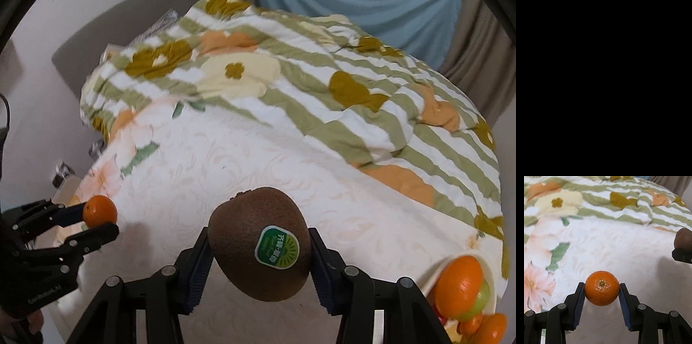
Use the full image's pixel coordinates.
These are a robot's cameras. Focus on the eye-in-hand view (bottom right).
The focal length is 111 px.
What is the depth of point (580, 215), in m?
0.520
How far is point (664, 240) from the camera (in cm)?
25.3
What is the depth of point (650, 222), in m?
0.512
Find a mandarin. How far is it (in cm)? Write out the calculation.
Position in the image: (601, 291)
Endpoints: (588, 301), (614, 275)
Apparent span = sqrt((614 - 588)**2 + (301 - 275)**2) = 37 px
Actual span ~ 3.5 cm
Distance = focal length * actual span / apparent span = 111 * 3.5 / 37 = 10.5 cm
